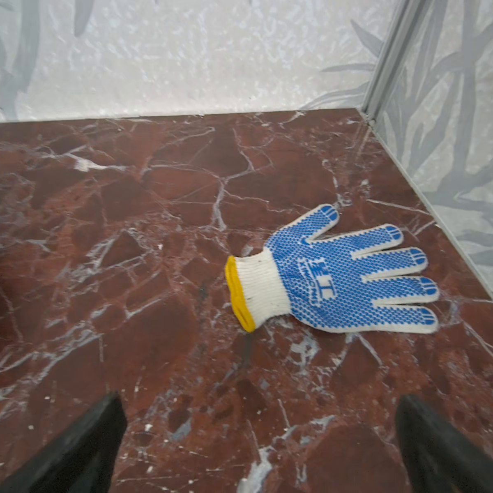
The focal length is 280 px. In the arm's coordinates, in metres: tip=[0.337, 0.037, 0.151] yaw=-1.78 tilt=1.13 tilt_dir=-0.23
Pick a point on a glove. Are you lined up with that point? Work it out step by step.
Glove: pixel (330, 281)
Going straight down, the gripper lands at: (244, 446)
Gap right in the picture ≈ 0.086 m
Gap up in the picture ≈ 0.131 m
Picture right, in the arm's axes = (cos(yaw), sin(yaw)) = (cos(-1.78), sin(-1.78)) = (-0.208, -0.978)
Picture up, in the arm's axes = (-sin(yaw), cos(yaw)) = (0.978, -0.208)
Move = gap right × picture right + gap up × picture up = 0.086 × (-0.208, -0.978) + 0.131 × (0.978, -0.208) = (0.110, -0.111) m
Target = tip + move = (0.337, 0.037) + (0.110, -0.111) = (0.447, -0.074) m
Length of the move = √(0.110² + (-0.111)²) = 0.156 m
Lined up (within 0.02 m)? 0.156 ≥ 0.02, so no
